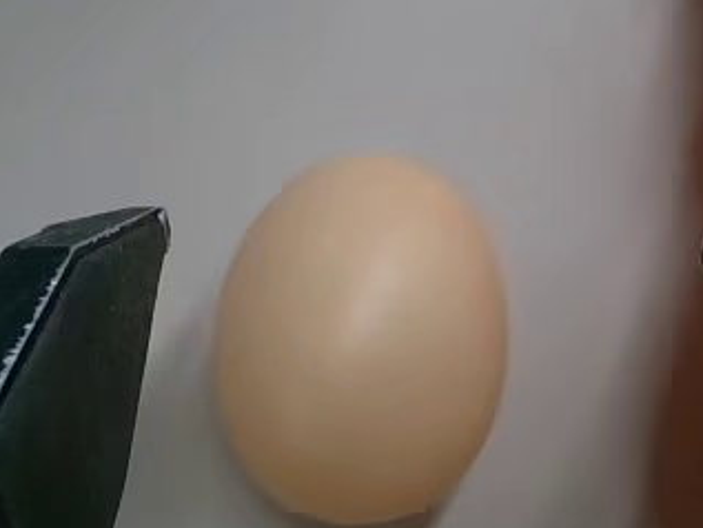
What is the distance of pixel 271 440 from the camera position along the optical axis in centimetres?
10.8

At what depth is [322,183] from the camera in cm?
11.6

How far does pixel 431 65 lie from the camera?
0.502 ft

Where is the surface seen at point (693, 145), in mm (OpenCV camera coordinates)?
(61, -21, 154)

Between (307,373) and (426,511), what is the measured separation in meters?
0.033

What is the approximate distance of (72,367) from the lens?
7.2 cm

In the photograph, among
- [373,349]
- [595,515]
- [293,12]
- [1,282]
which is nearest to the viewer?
[1,282]

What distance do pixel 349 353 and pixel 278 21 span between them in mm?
72

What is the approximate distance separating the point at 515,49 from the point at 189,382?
0.268 feet

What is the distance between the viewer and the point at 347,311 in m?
0.106

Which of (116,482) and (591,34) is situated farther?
(591,34)

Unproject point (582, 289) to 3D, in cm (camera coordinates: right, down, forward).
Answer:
(3.7, 0.4, 14.0)

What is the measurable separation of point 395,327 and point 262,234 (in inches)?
0.90

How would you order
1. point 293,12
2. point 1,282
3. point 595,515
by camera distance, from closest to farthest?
point 1,282
point 595,515
point 293,12

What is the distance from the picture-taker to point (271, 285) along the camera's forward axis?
0.110 m

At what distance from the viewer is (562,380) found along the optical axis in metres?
0.134

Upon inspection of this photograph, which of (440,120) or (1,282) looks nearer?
(1,282)

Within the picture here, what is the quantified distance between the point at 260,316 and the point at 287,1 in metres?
0.070

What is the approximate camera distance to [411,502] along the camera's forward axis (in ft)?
0.368

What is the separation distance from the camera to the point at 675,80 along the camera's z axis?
0.519 ft

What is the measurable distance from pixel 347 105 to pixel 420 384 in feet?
0.194

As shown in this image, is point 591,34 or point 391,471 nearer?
point 391,471

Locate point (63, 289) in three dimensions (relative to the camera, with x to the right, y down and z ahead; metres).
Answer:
(-0.023, 0.002, 0.072)
